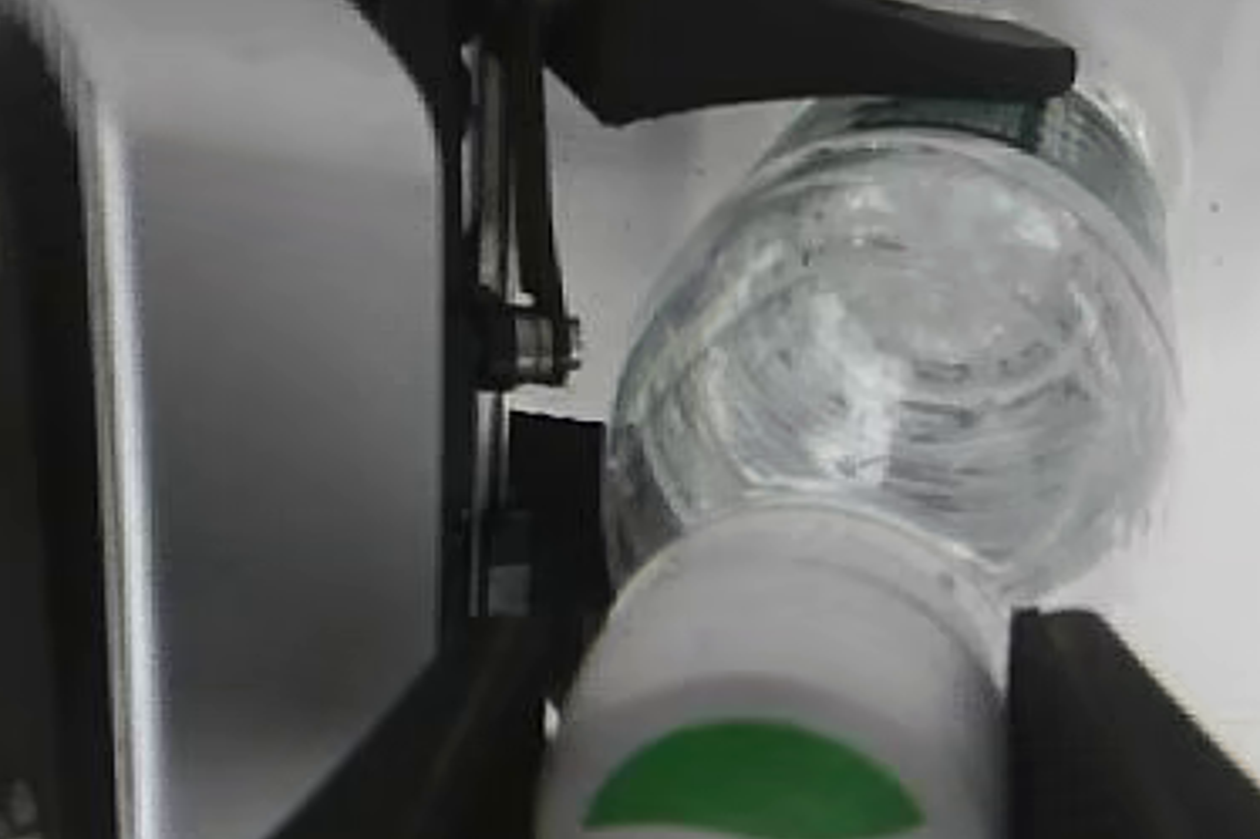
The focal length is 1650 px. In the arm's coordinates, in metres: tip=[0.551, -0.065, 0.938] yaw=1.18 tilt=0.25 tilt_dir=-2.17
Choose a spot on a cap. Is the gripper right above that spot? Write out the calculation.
Cap: at (769, 813)
Going straight down, the gripper lands at: (784, 739)
Offset right in the picture ≈ 0.002 m
Offset up in the picture ≈ 0.005 m, ignoring height (the point only appears below the landing spot because of the viewpoint)
Picture right, in the arm's axes = (cos(yaw), sin(yaw)) = (cos(1.18), sin(1.18)) = (0.381, 0.925)
Picture up, in the arm's axes = (-sin(yaw), cos(yaw)) = (-0.925, 0.381)
Move = offset right * picture right + offset up * picture up = 0.002 * (0.381, 0.925) + 0.005 * (-0.925, 0.381) = (-0.004, 0.004) m
New position = tip + move = (0.551, -0.065) + (-0.004, 0.004) = (0.547, -0.061) m
Length of the move = sqrt((-0.004)^2 + 0.004^2) = 0.006 m
Lined up (within 0.02 m)? 0.006 < 0.02, so yes
